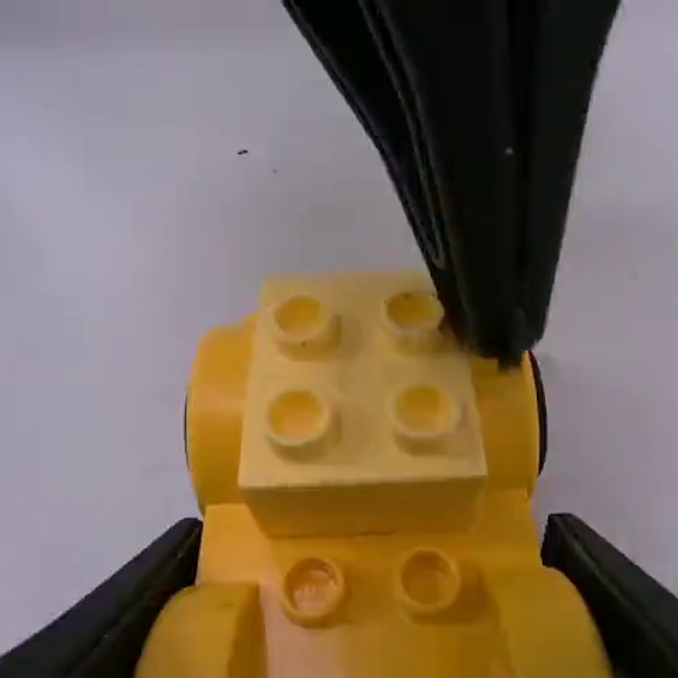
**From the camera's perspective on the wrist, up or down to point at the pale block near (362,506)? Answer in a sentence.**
The gripper should go up.

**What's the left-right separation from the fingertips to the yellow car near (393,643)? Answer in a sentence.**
My estimate is 0.1 centimeters right.

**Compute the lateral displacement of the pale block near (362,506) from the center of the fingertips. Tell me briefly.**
From here, 0.3 centimeters left.

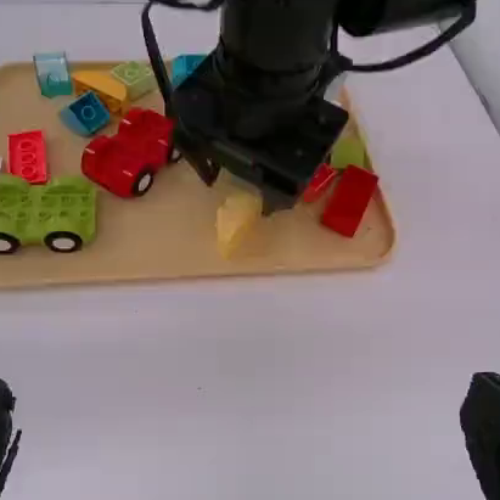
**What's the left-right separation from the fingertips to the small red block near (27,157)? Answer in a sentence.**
My estimate is 19.3 centimeters left.

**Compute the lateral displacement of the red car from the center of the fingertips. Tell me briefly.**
From here, 9.5 centimeters left.

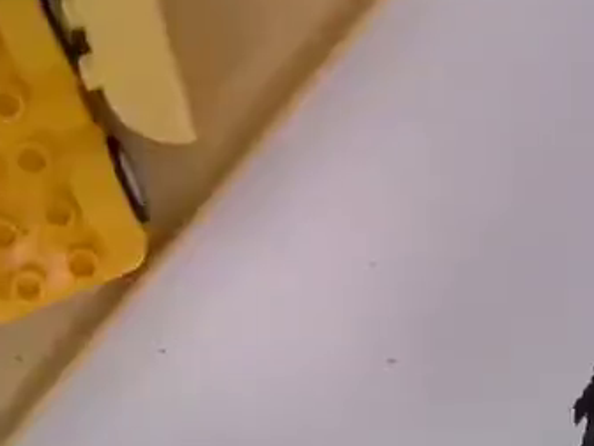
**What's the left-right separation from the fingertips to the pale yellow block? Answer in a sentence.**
My estimate is 2.9 centimeters left.

